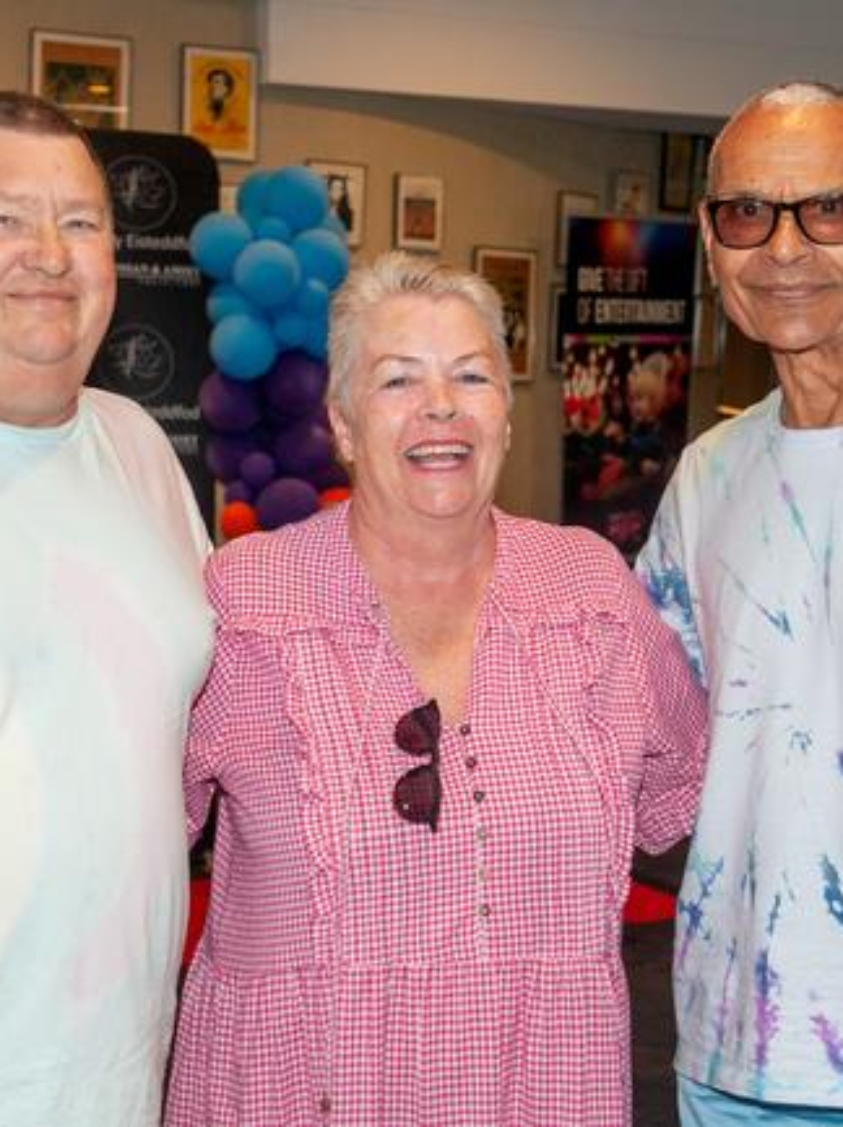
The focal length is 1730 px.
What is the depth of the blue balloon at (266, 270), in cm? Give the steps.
Endpoints: (231, 275), (302, 275)
True size ≈ 20.6 cm
Size in pixels = 302 - 231 = 71 px
Distance from the camera = focal length · true size / size in pixels = 1730 · 20.6 / 71 = 501.9 cm
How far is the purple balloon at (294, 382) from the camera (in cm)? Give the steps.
Endpoints: (294, 352), (294, 421)
True size ≈ 20.8 cm
Size in pixels = 421 - 352 = 69 px
Distance from the camera = focal length · true size / size in pixels = 1730 · 20.8 / 69 = 521.5 cm
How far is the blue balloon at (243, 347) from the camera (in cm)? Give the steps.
Endpoints: (209, 347), (279, 348)
True size ≈ 20.3 cm
Size in pixels = √((279 - 209)² + (348 - 347)²) = 70 px
Distance from the camera = focal length · true size / size in pixels = 1730 · 20.3 / 70 = 501.7 cm
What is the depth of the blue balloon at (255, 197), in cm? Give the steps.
Endpoints: (256, 171), (253, 225)
True size ≈ 16.6 cm
Size in pixels = √((256 - 253)² + (225 - 171)²) = 54 px
Distance from the camera = focal length · true size / size in pixels = 1730 · 16.6 / 54 = 531.8 cm
